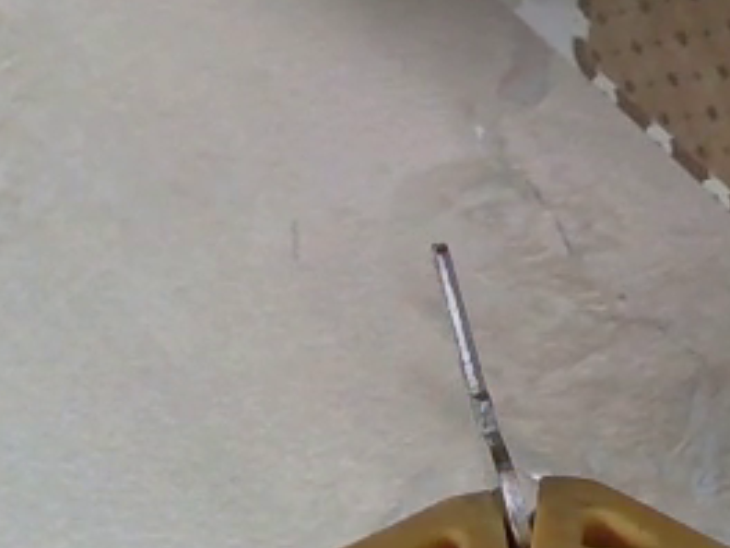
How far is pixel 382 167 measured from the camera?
189 mm

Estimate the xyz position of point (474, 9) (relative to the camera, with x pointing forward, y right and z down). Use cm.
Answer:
(19.6, 2.0, -4.8)

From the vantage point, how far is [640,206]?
17.1 cm

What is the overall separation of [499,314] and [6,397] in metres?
0.086

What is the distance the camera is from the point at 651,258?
0.548ft

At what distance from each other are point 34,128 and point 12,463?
0.065 metres

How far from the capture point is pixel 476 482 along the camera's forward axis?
0.538ft

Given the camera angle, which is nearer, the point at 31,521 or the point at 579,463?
the point at 579,463

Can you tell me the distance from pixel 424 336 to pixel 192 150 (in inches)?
2.35

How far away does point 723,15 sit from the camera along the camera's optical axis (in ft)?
0.279

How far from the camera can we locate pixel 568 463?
0.525 feet

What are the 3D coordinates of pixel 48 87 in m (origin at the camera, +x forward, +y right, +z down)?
(0.222, -0.062, -0.037)

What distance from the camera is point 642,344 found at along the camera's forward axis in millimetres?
163

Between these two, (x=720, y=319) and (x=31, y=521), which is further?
(x=31, y=521)

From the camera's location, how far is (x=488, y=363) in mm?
170

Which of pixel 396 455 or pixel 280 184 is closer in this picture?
pixel 396 455

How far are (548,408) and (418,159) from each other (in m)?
0.050

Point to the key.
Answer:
(471, 366)
